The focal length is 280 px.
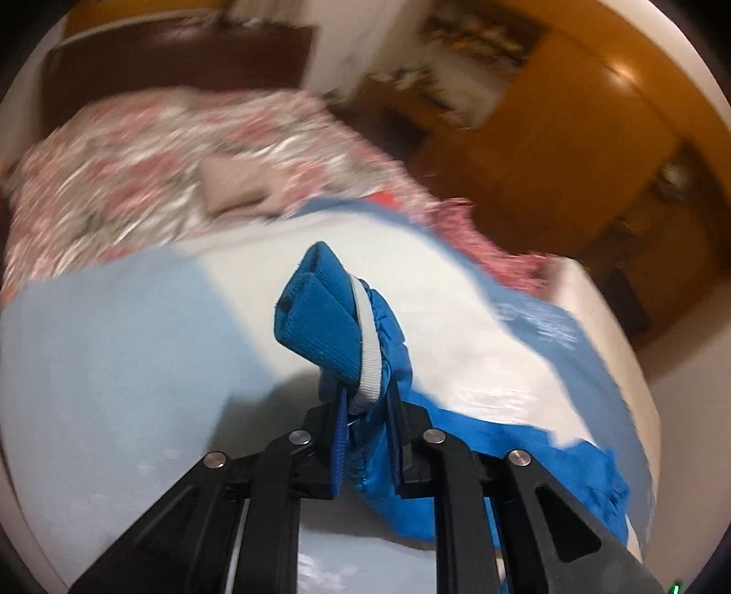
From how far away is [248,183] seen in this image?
0.789m

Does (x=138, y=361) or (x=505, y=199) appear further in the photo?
(x=505, y=199)

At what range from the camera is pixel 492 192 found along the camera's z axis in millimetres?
1768

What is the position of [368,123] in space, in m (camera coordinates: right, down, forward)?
(0.037, -1.680, 2.115)

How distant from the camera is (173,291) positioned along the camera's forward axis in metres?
0.220

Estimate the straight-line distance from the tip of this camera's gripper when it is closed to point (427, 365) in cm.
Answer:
19.3

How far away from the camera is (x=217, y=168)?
0.774 metres

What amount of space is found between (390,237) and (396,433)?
37.8 cm

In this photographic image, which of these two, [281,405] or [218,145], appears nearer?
[281,405]

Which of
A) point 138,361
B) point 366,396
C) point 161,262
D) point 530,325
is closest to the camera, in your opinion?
point 366,396

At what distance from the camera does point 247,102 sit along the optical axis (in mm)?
1140

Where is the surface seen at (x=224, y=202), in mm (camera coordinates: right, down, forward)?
(-435, -334, 746)

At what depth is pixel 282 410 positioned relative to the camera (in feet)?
0.693

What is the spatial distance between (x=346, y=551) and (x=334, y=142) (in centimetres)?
156.3

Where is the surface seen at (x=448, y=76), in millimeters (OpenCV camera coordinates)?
(798, -2235, 1886)

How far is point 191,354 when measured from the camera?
0.199 meters

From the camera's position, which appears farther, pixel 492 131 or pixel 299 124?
pixel 492 131

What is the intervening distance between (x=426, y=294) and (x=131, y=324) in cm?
35.0

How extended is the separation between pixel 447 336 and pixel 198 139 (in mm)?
1166

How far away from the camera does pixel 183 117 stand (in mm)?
827

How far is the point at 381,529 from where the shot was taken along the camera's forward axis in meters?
0.186

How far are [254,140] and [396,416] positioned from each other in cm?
128.8

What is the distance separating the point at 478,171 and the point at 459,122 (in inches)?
31.11

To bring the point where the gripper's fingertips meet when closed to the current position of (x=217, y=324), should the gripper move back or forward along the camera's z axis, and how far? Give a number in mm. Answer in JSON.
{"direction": "forward", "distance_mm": 93}

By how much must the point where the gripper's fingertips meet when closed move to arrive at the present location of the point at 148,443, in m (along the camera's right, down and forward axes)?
(-0.162, 0.065, 0.015)

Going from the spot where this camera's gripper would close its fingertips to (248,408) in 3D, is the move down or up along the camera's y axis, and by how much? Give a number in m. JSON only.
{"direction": "down", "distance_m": 0.044}

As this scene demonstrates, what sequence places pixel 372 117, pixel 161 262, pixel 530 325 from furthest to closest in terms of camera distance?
pixel 372 117, pixel 530 325, pixel 161 262
